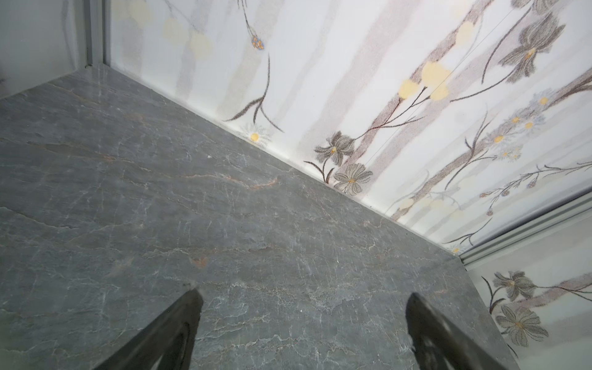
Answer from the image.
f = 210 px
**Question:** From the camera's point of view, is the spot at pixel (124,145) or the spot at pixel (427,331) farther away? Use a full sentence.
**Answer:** Of the spot at pixel (427,331) and the spot at pixel (124,145), the one farther from the camera is the spot at pixel (124,145).

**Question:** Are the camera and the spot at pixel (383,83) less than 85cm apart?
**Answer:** yes

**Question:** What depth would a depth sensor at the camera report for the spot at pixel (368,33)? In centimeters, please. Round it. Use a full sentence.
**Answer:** The distance between the camera and the spot at pixel (368,33) comes out to 38cm.

